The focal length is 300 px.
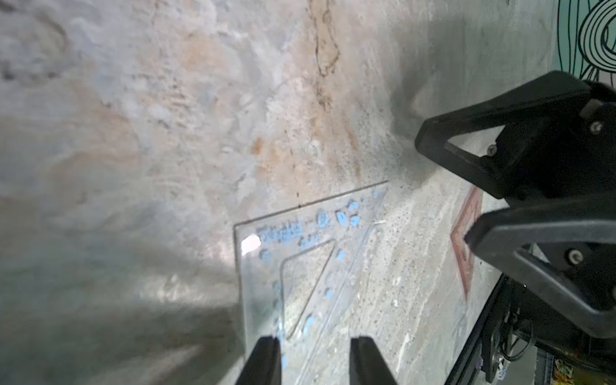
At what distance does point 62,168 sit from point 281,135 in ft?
0.192

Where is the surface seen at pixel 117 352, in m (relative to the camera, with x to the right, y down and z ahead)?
(-0.046, 0.036, 0.076)

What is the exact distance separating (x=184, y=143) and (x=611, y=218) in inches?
5.46

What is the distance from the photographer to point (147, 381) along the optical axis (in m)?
0.082

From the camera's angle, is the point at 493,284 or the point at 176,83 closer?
the point at 176,83

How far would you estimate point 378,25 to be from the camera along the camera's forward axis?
0.132m

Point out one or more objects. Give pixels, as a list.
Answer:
- clear set square (310, 261)

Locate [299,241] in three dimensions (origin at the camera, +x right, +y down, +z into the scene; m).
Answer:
(-0.003, 0.017, 0.114)

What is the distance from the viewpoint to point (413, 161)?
170mm

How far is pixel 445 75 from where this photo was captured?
0.609 feet

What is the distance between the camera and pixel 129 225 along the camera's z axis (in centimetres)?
7.4

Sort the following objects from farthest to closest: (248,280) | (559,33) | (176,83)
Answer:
(559,33)
(248,280)
(176,83)

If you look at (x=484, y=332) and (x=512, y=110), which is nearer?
(x=512, y=110)

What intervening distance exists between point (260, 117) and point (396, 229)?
10.4 centimetres

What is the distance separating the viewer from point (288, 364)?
0.389 feet

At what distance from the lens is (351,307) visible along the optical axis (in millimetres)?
144

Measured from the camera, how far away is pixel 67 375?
6.9 cm

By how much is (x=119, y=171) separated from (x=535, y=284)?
15.4 centimetres
